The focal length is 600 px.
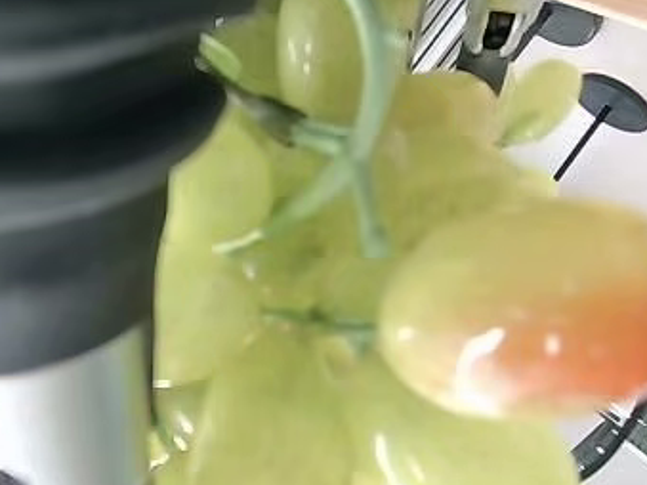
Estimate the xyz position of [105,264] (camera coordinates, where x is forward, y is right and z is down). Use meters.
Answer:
(0.058, -0.021, 0.002)

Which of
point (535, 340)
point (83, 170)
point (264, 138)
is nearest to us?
point (83, 170)

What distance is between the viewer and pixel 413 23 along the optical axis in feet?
0.441

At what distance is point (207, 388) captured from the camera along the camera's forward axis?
9.6cm

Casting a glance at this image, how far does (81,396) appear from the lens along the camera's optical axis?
2.51 inches

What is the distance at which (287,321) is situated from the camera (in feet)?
0.335

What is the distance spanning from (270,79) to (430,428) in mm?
65

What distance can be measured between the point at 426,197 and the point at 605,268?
3.3 centimetres

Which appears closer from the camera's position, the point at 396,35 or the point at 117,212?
the point at 117,212

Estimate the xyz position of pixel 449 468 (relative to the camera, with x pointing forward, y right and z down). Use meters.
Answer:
(0.096, 0.020, 0.036)

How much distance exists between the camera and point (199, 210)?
98mm

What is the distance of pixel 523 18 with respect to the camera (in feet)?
0.460

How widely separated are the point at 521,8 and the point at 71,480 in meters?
0.125

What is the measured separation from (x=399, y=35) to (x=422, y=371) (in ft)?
0.189

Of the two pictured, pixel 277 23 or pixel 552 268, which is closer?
pixel 552 268

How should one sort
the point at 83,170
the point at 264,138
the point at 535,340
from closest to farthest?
the point at 83,170
the point at 535,340
the point at 264,138

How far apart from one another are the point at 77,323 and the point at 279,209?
0.162ft

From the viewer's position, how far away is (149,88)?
5.4 cm

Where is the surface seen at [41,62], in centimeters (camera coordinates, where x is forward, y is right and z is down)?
(4.6, -2.2, -1.4)

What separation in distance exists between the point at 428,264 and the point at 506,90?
9.1cm

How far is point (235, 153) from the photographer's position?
0.330 feet

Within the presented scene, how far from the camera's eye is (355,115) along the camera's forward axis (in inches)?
4.11
